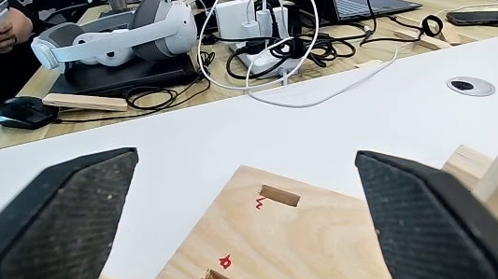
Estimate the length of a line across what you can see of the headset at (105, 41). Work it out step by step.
Actual size ≈ 27.9 cm
Edge pixels: (40, 62), (192, 15)
Size in the image = √((192 − 40)² + (62 − 15)²) = 159 px
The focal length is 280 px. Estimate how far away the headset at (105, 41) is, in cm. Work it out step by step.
Distance = focal length × actual size ÷ size in the image = 280 × 27.9 ÷ 159 = 49.1 cm
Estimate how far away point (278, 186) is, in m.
0.263
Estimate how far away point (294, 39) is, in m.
0.500
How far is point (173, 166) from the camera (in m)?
0.334
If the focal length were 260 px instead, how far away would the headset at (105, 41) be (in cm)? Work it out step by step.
Distance = focal length × actual size ÷ size in the image = 260 × 27.9 ÷ 159 = 45.6 cm
